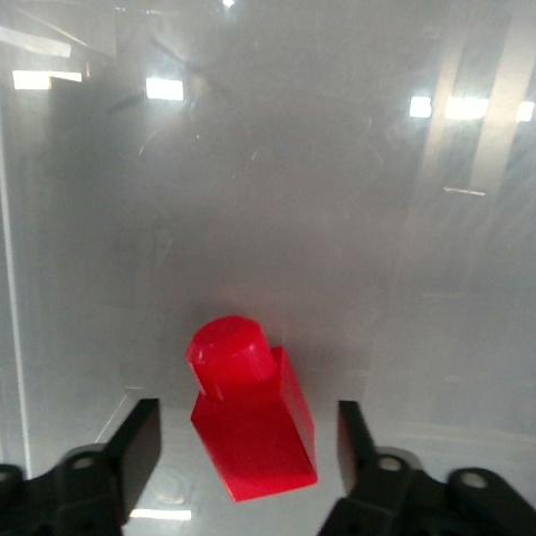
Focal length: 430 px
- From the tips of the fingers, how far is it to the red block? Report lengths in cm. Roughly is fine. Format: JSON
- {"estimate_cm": 3}
